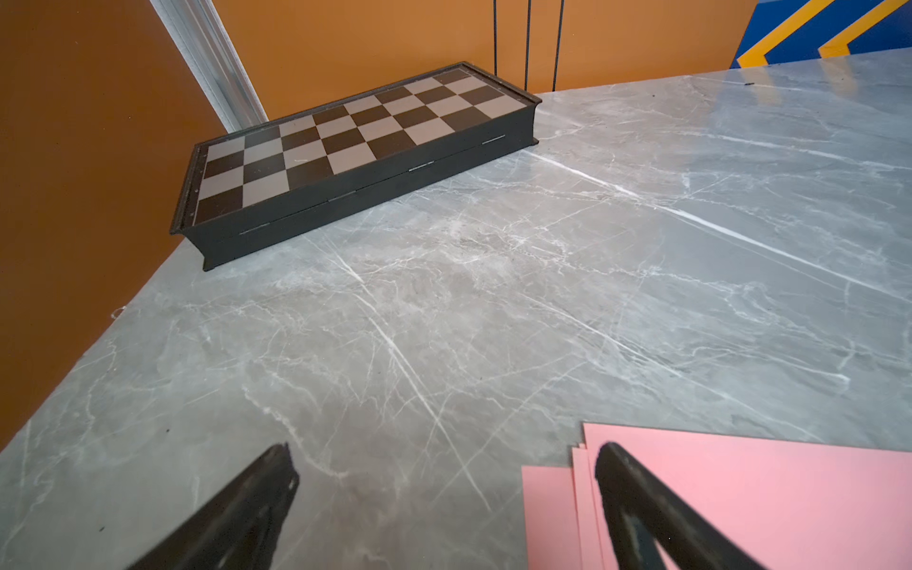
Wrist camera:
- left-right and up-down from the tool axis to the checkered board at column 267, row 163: 155 mm to the left, then 47 mm up
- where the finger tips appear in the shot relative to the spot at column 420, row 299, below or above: below
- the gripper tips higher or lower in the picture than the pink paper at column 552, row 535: higher
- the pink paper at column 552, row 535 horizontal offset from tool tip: 41 mm to the right
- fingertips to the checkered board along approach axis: 230 mm
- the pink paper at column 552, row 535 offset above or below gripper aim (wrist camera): 48 mm down
